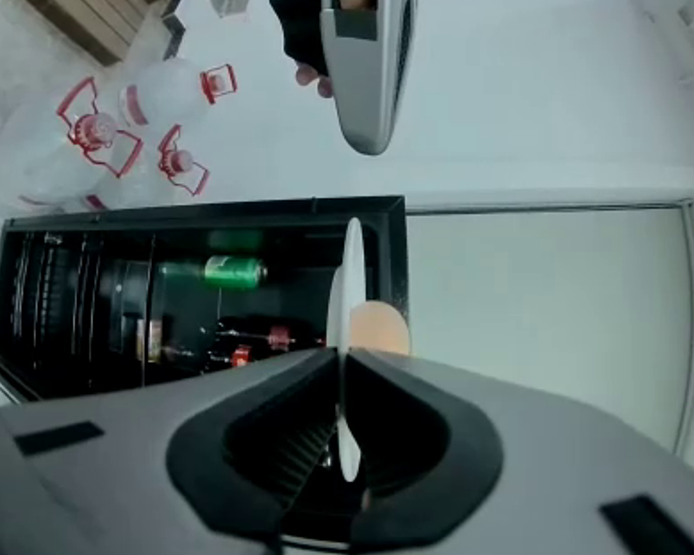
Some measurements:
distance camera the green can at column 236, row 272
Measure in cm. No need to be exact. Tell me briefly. That's 52 cm.
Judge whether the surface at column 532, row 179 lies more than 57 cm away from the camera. yes
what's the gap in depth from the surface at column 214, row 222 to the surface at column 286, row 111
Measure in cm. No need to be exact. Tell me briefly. My estimate is 51 cm.
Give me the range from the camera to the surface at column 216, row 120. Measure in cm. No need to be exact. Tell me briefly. It's 87 cm away.
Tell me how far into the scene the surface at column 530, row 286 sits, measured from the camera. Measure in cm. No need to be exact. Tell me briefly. The surface at column 530, row 286 sits about 96 cm away.
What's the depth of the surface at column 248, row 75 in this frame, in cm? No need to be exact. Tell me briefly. Depth: 87 cm.
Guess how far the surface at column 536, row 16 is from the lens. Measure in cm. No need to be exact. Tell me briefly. Roughly 74 cm from the viewpoint.
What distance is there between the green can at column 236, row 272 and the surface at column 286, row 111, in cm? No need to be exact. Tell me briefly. I'd say 69 cm.
